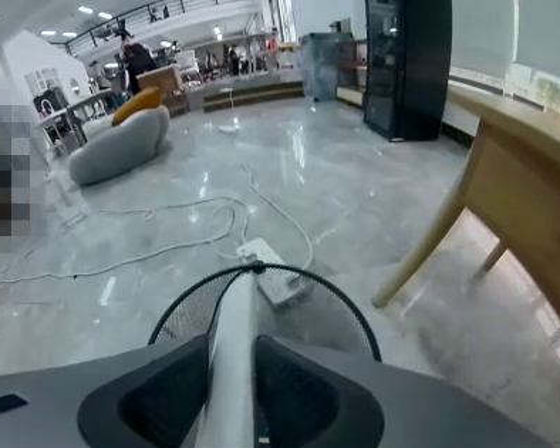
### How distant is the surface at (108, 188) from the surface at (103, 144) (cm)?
It comes to 29.4 centimetres.

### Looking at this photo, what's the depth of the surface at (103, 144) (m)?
About 1.039 metres.

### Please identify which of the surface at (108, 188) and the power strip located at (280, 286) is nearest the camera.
I'd say the power strip located at (280, 286).

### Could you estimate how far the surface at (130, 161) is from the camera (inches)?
About 49.0 inches from the camera.

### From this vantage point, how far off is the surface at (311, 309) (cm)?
Roughly 48.9 centimetres from the viewpoint.

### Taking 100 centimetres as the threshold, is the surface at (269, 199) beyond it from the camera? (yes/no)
no

